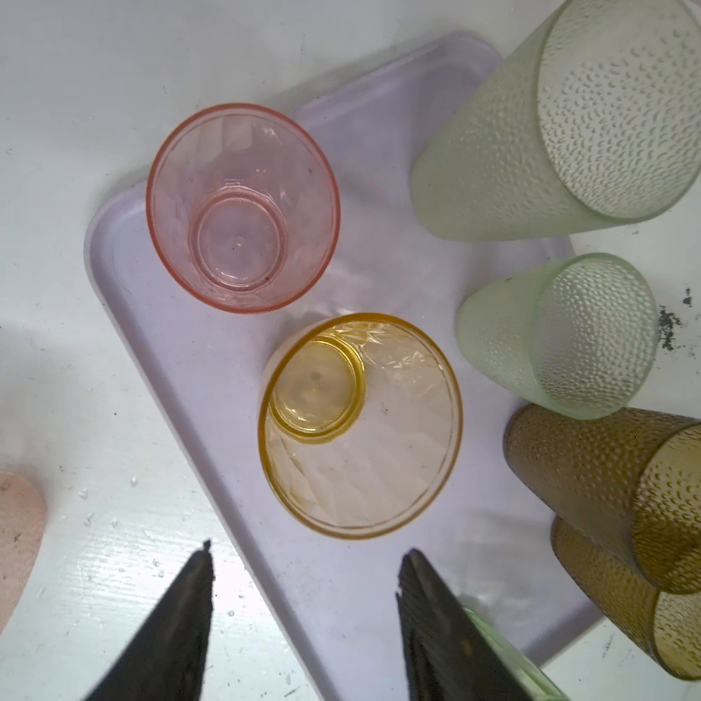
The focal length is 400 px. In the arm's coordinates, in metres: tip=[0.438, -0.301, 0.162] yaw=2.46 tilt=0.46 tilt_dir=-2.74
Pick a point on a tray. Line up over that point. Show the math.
Tray: at (202, 351)
Where the gripper would land: (265, 479)
Error right in the image ≈ -0.023 m
Error up in the image ≈ 0.038 m
Image right, in the arm's axes = (cos(yaw), sin(yaw)) = (cos(2.46), sin(2.46)) = (-0.777, 0.630)
Image up, in the arm's axes = (-sin(yaw), cos(yaw)) = (-0.630, -0.777)
Move = error right × image right + error up × image up = -0.023 × (-0.777, 0.630) + 0.038 × (-0.630, -0.777) = (-0.006, -0.044) m
New position = tip + move = (0.438, -0.301) + (-0.006, -0.044) = (0.432, -0.345) m
Length of the move = √((-0.006)² + (-0.044)²) = 0.044 m
Lined up before the move (within 0.02 m)? 0.044 ≥ 0.02, so no
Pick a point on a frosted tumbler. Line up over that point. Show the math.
Frosted tumbler: at (633, 94)
Where the gripper would land: (265, 479)
Error right in the image ≈ 0.153 m
Error up in the image ≈ 0.143 m
Image right, in the arm's axes = (cos(yaw), sin(yaw)) = (cos(2.46), sin(2.46)) = (-0.777, 0.630)
Image up, in the arm's axes = (-sin(yaw), cos(yaw)) = (-0.630, -0.777)
Move = error right × image right + error up × image up = 0.153 × (-0.777, 0.630) + 0.143 × (-0.630, -0.777) = (-0.209, -0.015) m
New position = tip + move = (0.438, -0.301) + (-0.209, -0.015) = (0.229, -0.316) m
Length of the move = √((-0.209)² + (-0.015)²) = 0.210 m
Lined up before the move (within 0.02 m)? 0.210 ≥ 0.02, so no
